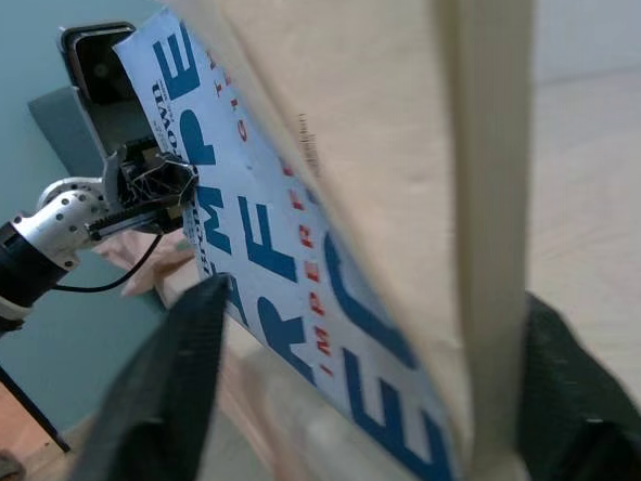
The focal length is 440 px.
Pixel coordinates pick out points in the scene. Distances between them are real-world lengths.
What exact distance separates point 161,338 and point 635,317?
37.9 centimetres

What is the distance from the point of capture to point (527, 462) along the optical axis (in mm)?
78

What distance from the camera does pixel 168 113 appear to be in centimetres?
21.7

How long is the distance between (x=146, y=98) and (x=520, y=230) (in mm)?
215

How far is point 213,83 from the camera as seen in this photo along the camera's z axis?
17.2 centimetres

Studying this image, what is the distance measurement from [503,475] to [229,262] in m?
0.154

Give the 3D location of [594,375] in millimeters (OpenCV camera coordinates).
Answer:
(45, 22, 72)

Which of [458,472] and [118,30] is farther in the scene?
[118,30]

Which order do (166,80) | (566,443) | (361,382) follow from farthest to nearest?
1. (166,80)
2. (361,382)
3. (566,443)

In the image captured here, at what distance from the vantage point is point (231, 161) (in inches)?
7.11

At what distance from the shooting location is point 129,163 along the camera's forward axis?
255 millimetres

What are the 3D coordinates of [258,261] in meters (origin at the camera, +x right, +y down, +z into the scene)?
(-0.026, 0.009, 0.184)

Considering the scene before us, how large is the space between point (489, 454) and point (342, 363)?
0.206ft

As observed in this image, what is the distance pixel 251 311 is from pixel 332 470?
24.3cm

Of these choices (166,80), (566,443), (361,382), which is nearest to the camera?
(566,443)

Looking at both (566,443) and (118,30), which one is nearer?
(566,443)

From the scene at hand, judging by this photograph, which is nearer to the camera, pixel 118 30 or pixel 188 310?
pixel 188 310

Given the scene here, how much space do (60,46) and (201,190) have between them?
12.8 cm

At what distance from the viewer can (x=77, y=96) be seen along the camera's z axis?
0.255 meters

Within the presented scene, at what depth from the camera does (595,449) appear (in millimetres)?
69

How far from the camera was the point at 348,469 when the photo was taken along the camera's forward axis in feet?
1.183

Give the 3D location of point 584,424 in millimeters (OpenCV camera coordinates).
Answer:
(40, 28, 67)

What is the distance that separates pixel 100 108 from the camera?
0.262 metres
